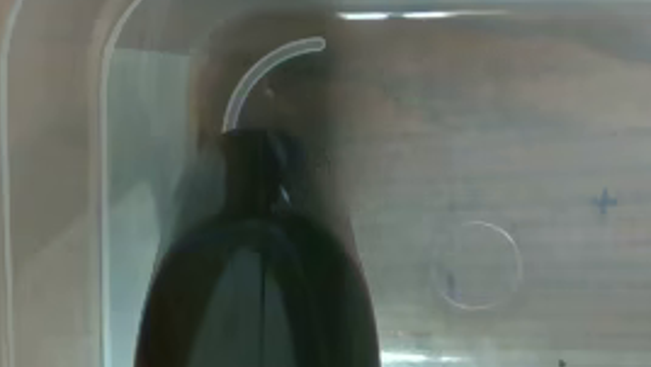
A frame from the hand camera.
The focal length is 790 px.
> Say which is nearer to the lens: point column 1, row 37 or point column 521, row 317.
A) point column 521, row 317
B) point column 1, row 37
B
> Camera distance of point column 404, row 49?
A) 0.775 metres
B) 0.373 metres
C) 0.180 metres
D) 0.087 metres
C
> Calculate the distance from point column 399, row 166 to point column 1, row 37.
A) 0.131 metres
B) 0.091 metres
B
> How far into the scene is point column 304, row 256, counting from the camera?
A) 0.060 metres
B) 0.108 metres
C) 0.033 metres
B
> Find the depth of point column 589, row 64.
A) 0.181 metres
B) 0.320 metres
A
